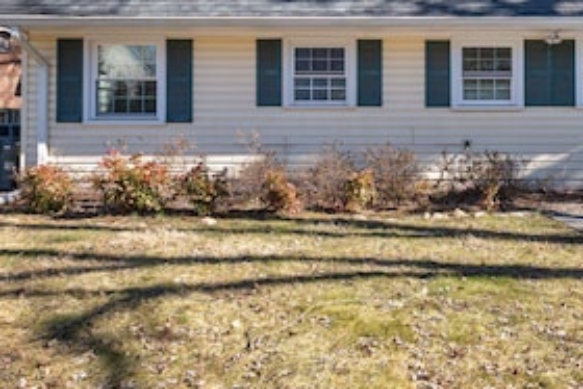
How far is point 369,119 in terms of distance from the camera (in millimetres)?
10365

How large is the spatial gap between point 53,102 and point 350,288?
7340 mm

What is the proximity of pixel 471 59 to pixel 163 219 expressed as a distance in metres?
5.16

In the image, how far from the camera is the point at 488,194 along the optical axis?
29.7ft

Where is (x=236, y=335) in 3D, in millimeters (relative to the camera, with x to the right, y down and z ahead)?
(-311, 871, 4387)

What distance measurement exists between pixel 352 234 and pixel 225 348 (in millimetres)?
3577

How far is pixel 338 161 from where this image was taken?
9466 millimetres

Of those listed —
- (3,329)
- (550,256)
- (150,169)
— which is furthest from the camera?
(150,169)

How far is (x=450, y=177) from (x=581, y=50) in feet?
9.63

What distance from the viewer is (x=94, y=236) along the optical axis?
25.9 feet

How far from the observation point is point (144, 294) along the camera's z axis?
17.7 ft

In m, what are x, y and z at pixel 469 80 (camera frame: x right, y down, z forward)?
(2.83, -1.82, 10.08)

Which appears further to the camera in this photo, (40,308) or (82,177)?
(82,177)

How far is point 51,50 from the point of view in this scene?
11.0m

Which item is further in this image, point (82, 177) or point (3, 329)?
point (82, 177)

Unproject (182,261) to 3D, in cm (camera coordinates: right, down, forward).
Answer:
(-95, 59, 646)

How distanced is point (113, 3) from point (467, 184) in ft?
19.7

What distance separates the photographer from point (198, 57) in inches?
422

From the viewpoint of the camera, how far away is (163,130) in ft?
35.6

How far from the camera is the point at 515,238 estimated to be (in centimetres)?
702

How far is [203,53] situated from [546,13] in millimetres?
5395

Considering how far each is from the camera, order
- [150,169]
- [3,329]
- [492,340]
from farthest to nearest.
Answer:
[150,169]
[3,329]
[492,340]

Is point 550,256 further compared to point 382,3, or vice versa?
point 382,3
